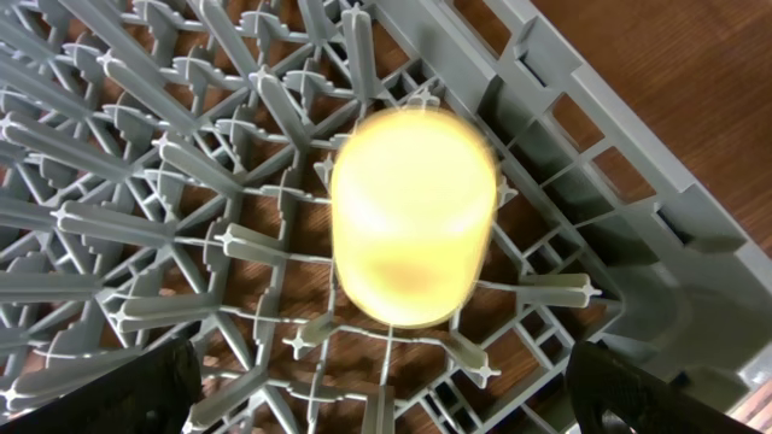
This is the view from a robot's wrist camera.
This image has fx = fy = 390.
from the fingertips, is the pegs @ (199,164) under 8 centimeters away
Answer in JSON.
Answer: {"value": false}
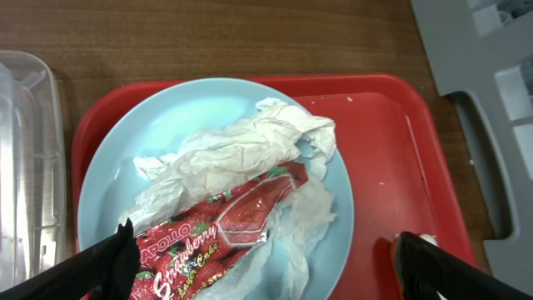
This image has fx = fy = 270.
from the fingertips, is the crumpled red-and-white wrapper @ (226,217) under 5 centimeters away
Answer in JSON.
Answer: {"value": false}
